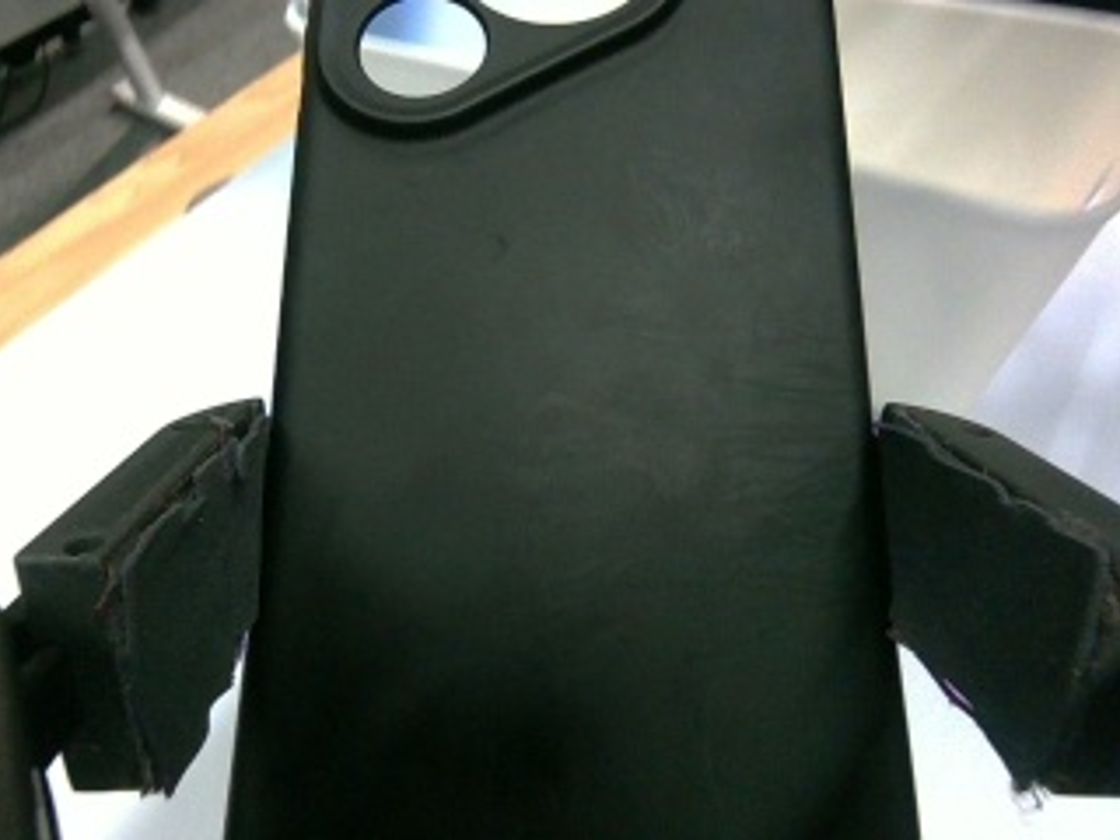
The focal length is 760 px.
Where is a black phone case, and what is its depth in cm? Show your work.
Location: (572, 656)
Edge pixels: (278, 418), (866, 418)
Span in pixels = 866 - 278 = 588 px
Real span ~ 6.8 cm
Depth = focal length * real span / span in pixels = 760 * 6.8 / 588 = 8.8 cm
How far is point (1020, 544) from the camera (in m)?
0.07
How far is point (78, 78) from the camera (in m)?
1.81
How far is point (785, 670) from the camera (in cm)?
8.2
